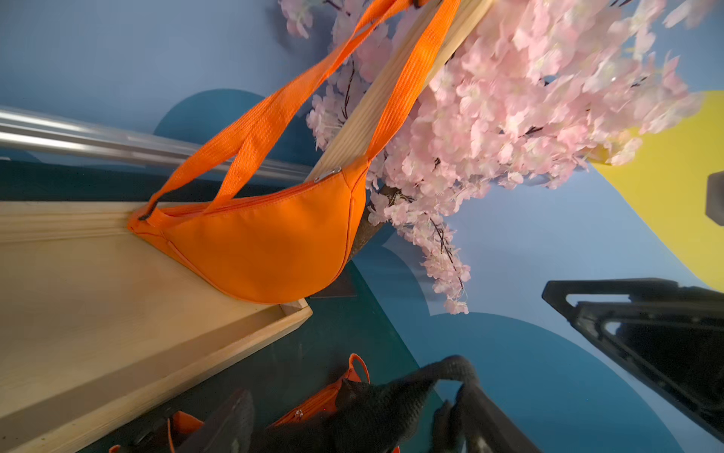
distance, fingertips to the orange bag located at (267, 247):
27.2 cm.
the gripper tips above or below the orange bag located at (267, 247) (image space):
Below.
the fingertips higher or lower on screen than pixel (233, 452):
Higher.
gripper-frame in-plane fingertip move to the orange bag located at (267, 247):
11.9 cm left; 7.0 cm down.
